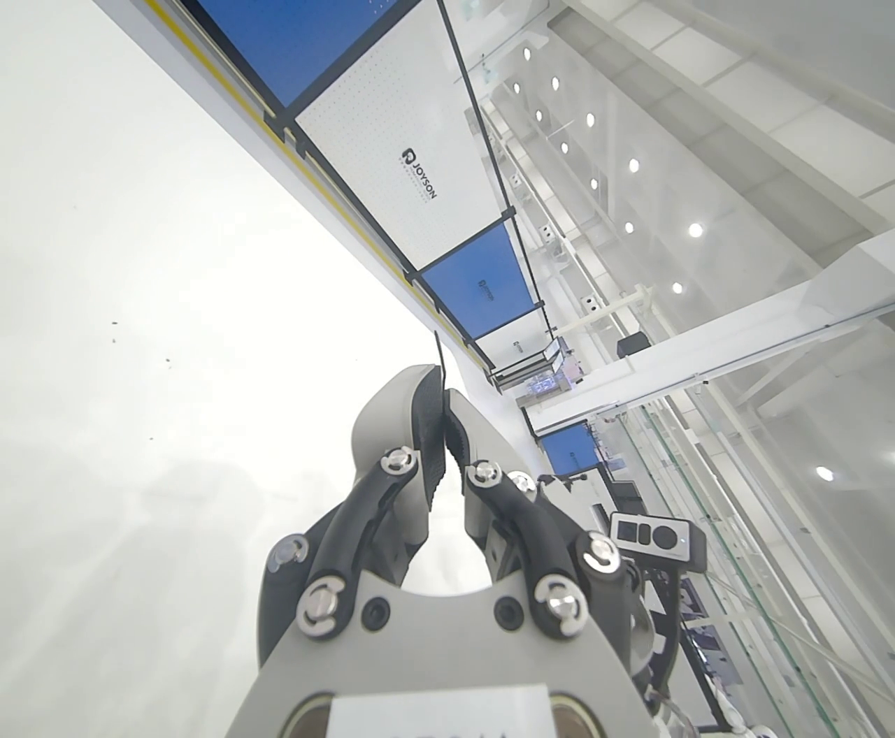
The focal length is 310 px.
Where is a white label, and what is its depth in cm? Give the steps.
Pixel: (489, 711)
Edge pixels: (331, 711), (550, 711)
Size in the image = 550 − 331 = 219 px
True size ≈ 3.5 cm
Distance from the camera = focal length × true size ÷ size in the image = 310 × 3.5 ÷ 219 = 5.0 cm
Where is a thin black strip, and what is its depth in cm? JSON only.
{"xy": [535, 306], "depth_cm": 315.1}
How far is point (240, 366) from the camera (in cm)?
22.8
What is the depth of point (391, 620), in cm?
6.0
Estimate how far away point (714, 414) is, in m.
4.18
